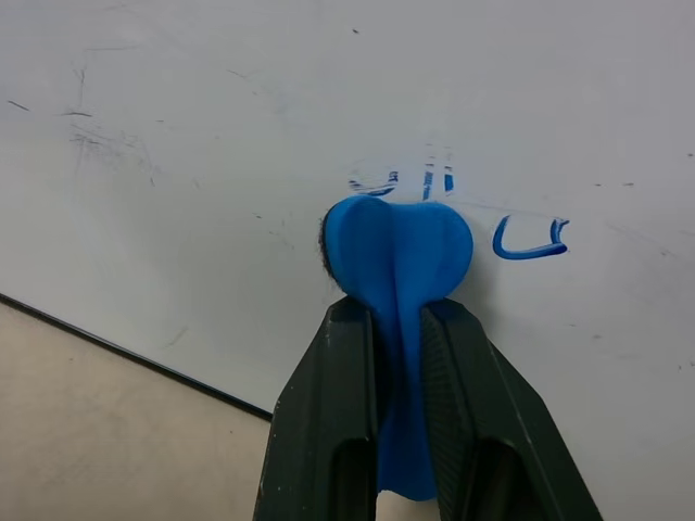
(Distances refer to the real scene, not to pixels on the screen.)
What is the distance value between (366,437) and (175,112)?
92 millimetres

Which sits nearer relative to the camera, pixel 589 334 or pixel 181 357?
pixel 589 334

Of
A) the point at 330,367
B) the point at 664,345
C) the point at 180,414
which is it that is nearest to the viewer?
the point at 330,367

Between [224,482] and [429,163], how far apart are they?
0.131 m

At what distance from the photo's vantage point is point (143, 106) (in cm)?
11.1

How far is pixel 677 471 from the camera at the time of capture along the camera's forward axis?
0.341ft

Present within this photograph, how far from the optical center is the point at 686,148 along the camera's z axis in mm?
77

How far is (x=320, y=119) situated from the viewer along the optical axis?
0.098m

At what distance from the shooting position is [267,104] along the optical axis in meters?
0.100

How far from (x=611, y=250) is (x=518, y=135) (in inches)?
1.23

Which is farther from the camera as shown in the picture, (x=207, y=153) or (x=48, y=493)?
(x=48, y=493)

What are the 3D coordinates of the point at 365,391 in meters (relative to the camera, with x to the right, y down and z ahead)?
(0.004, 0.020, 0.066)

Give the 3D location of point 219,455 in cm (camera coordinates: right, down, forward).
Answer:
(-4.3, 6.9, 15.0)

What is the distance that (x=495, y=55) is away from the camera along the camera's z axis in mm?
81

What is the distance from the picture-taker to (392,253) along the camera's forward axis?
0.304ft

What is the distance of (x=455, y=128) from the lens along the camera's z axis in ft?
0.295

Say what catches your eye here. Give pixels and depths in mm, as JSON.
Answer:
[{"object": "eraser", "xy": [396, 254], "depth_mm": 93}, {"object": "drawings", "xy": [529, 255], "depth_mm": 96}]

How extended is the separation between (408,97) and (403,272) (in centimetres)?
3.7
